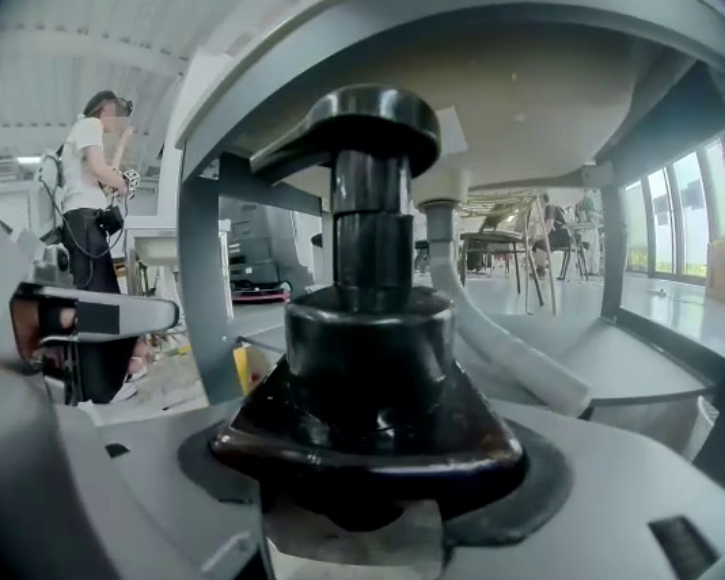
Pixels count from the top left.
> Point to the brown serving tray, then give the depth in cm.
I'd need a view that shows the brown serving tray, and this one doesn't.
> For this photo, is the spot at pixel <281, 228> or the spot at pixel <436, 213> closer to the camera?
That would be the spot at pixel <436, 213>.
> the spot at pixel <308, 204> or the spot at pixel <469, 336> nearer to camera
The spot at pixel <469, 336>.
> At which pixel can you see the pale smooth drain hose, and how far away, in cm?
<508, 344>, 16.3 cm
